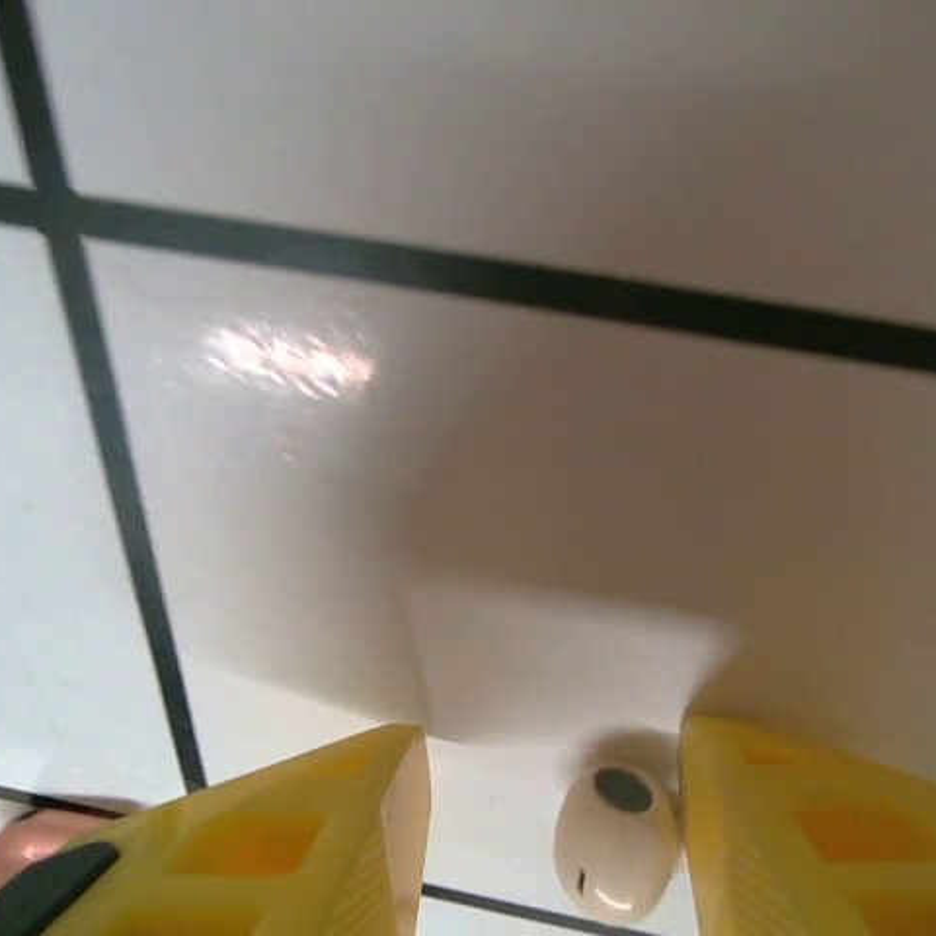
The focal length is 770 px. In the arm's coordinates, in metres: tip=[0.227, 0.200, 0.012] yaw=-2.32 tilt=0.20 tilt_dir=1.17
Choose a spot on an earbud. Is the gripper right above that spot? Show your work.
Earbud: pixel (617, 839)
Where the gripper would land: (557, 740)
Error right in the image ≈ 0.007 m
Error up in the image ≈ -0.008 m
Image right, in the arm's axes = (cos(yaw), sin(yaw)) = (cos(-2.32), sin(-2.32)) = (-0.681, -0.732)
Image up, in the arm's axes = (-sin(yaw), cos(yaw)) = (0.732, -0.681)
Move = error right × image right + error up × image up = 0.007 × (-0.681, -0.732) + (-0.008) × (0.732, -0.681) = (-0.011, 0.000) m
Goal = tip + move = (0.227, 0.200) + (-0.011, 0.000) = (0.216, 0.200) m
Distance to move = √((-0.011)² + 0.000²) = 0.011 m
Lined up (within 0.02 m)? 0.011 < 0.02, so yes
